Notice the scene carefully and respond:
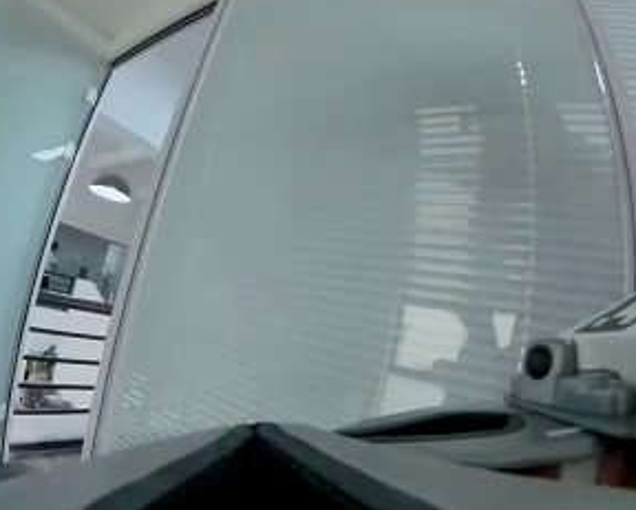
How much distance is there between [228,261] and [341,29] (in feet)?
2.31

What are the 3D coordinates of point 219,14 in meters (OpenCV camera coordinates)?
(-0.356, -0.974, 1.136)

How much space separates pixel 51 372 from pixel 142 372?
1.63 m

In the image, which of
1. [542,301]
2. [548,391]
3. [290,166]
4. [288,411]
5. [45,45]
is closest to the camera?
[548,391]

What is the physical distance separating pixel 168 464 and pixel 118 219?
8.570 ft

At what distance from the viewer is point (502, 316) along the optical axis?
513 mm

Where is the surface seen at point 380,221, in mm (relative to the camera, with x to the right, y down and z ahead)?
(121, -63, 642)

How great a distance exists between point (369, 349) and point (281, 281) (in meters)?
0.23

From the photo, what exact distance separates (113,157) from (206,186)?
1.80m

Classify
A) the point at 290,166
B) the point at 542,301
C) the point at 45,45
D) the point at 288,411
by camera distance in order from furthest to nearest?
the point at 45,45, the point at 290,166, the point at 288,411, the point at 542,301

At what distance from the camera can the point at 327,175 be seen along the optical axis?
0.72 meters

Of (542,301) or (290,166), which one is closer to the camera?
(542,301)

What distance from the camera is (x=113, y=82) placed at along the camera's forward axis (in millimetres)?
1685

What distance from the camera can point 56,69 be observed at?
1.32m

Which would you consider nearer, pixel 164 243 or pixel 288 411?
pixel 288 411

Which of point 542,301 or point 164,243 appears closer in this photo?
point 542,301

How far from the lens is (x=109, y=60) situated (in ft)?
5.29

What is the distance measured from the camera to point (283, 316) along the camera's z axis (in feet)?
2.17

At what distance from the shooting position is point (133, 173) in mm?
2276

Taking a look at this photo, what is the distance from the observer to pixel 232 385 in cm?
66.0

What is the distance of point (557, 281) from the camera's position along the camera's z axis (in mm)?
494

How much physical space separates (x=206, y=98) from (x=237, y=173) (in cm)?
37.8

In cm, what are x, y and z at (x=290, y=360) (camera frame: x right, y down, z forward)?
(-5.0, 20.7, 62.8)
